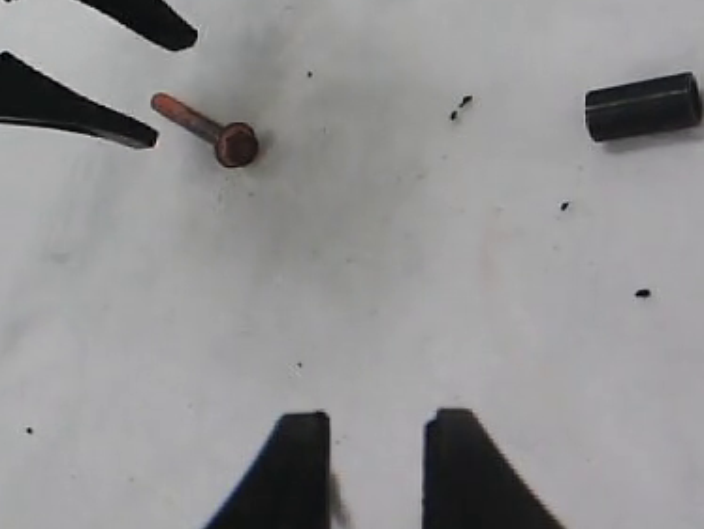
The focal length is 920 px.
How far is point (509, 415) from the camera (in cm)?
31.3
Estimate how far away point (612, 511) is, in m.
0.287
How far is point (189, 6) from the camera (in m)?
0.461
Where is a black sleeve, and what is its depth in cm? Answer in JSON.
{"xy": [642, 104], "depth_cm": 30.3}
